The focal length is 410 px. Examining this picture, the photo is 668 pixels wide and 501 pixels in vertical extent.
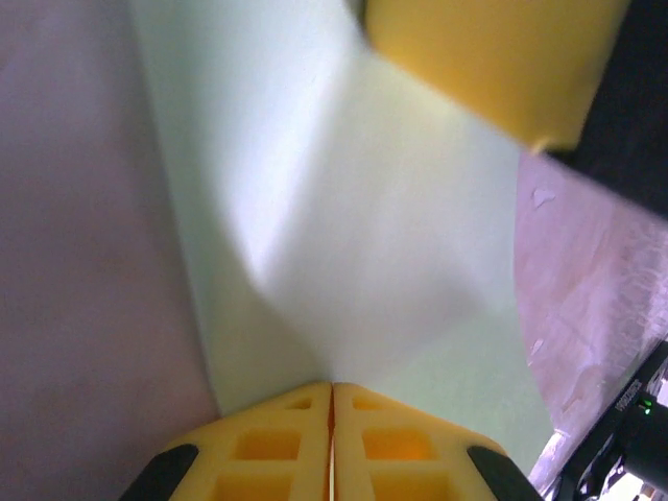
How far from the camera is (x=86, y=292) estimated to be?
0.180ft

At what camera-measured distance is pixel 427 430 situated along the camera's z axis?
7.0cm

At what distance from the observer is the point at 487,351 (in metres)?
0.141

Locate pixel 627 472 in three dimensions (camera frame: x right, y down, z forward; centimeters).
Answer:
(24.2, 17.5, 32.6)

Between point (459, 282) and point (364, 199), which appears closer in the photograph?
point (364, 199)

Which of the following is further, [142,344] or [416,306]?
[416,306]

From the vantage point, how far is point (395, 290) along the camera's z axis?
0.097 metres

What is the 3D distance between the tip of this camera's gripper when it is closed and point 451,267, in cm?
4.7

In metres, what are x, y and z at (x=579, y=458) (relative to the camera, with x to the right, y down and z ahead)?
(0.181, 0.146, 0.290)

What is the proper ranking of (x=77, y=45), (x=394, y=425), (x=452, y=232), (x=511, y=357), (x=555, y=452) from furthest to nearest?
(x=555, y=452) → (x=511, y=357) → (x=452, y=232) → (x=394, y=425) → (x=77, y=45)

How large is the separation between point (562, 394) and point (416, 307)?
0.540 feet

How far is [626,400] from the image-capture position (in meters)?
0.327

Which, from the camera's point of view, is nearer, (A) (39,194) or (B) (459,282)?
(A) (39,194)

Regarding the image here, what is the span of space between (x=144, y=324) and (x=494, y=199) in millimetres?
93

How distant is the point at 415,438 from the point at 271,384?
2.9cm

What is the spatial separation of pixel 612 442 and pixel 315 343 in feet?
1.130

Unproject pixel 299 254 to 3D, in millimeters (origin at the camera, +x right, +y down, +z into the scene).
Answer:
(-5, 0, 75)

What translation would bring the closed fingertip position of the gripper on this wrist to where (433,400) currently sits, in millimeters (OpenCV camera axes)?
(32, 11, 33)

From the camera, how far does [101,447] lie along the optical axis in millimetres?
63

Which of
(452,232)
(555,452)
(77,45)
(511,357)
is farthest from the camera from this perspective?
(555,452)

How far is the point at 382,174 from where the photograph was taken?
3.23 inches

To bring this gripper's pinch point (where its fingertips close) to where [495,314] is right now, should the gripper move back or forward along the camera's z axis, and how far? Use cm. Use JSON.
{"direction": "forward", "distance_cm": 4.2}

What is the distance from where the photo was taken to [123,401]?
0.063 metres

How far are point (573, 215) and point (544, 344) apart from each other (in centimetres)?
5.8

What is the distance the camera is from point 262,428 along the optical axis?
0.071m

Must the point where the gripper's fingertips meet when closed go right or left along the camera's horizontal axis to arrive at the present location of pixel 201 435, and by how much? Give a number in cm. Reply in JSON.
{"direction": "left", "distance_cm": 2.2}
